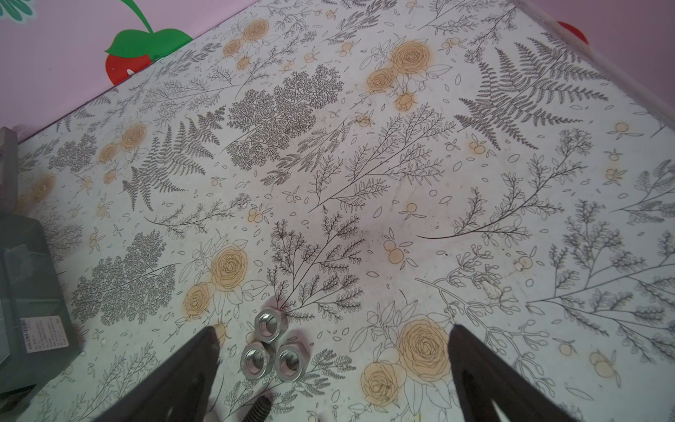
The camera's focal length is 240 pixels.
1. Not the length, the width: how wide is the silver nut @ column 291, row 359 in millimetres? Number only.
27
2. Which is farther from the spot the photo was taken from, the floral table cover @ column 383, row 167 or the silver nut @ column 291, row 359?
floral table cover
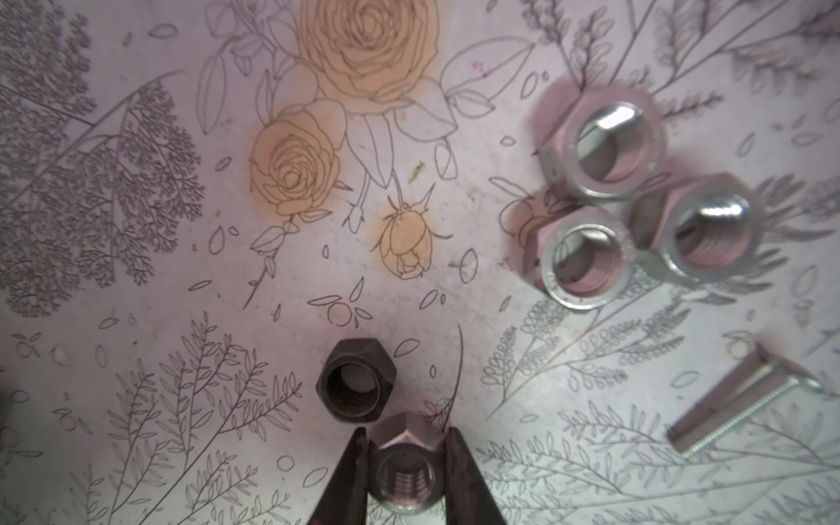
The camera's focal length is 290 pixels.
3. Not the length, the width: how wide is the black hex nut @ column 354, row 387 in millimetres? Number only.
20
